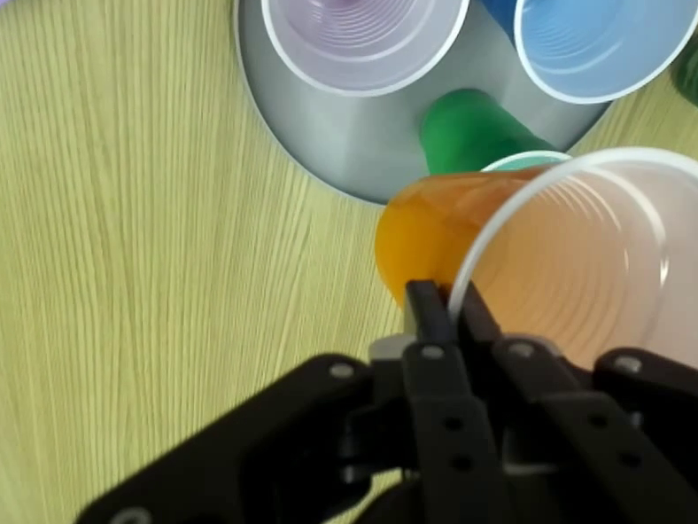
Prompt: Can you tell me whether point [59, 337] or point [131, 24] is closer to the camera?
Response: point [131, 24]

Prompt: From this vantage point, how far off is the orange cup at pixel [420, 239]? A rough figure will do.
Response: 197mm

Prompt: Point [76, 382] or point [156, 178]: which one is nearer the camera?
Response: point [156, 178]

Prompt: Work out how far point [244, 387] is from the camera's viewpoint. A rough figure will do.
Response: 591mm

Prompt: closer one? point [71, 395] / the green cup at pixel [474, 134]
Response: the green cup at pixel [474, 134]

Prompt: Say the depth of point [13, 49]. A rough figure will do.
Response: 394mm

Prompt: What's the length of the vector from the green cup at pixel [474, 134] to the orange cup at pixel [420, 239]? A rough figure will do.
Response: 220mm

